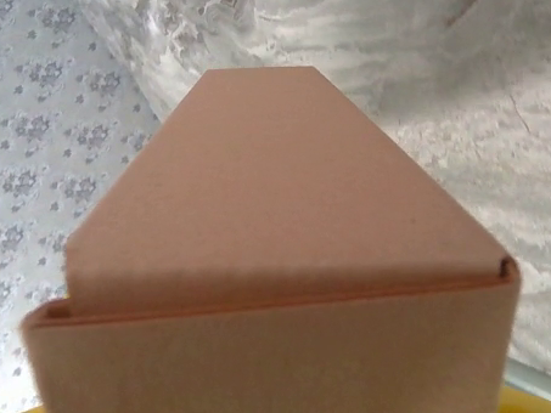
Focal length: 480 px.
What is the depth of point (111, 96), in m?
0.756
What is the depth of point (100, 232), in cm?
5.0
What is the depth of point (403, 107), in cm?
20.8
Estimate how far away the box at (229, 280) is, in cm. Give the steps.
True span: about 4.3 cm
Endpoints: (67, 280), (519, 280)
Span in the image = 519 - 67 = 452 px
Distance = focal length * true span / span in the image = 480 * 4.3 / 452 = 4.6 cm
